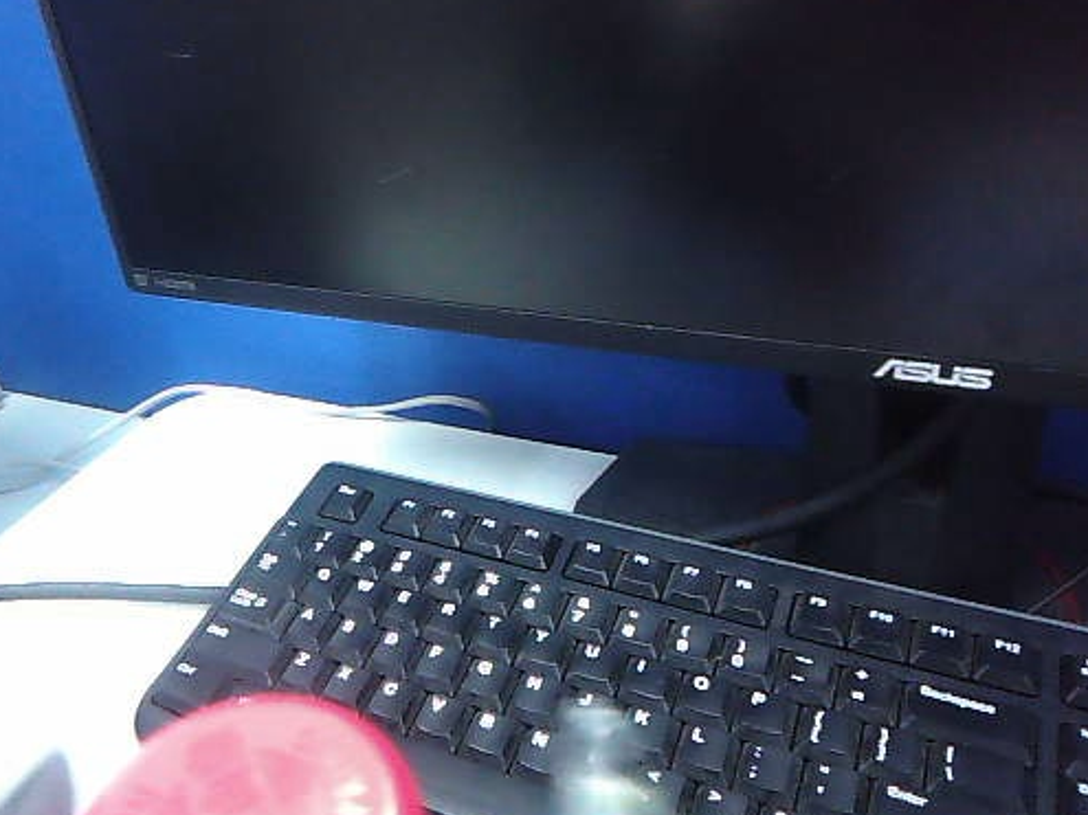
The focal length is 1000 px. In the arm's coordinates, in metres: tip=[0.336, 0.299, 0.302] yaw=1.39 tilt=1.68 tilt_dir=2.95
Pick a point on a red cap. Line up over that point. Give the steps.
Red cap: pixel (269, 785)
Spot straight below the gripper: (328, 741)
Offset right in the picture ≈ -0.004 m
Offset up in the picture ≈ -0.006 m
Picture right, in the arm's axes = (cos(yaw), sin(yaw)) = (cos(1.39), sin(1.39)) = (0.180, 0.984)
Picture up, in the arm's axes = (-sin(yaw), cos(yaw)) = (-0.984, 0.180)
Move = offset right · picture right + offset up · picture up = -0.004 · (0.180, 0.984) + (-0.006) · (-0.984, 0.180) = (0.005, -0.005) m
New position = tip + move = (0.336, 0.299) + (0.005, -0.005) = (0.341, 0.294) m
Length of the move = √(0.005² + (-0.005)²) = 0.007 m
Lined up before the move (within 0.02 m)? 0.007 < 0.02, so yes
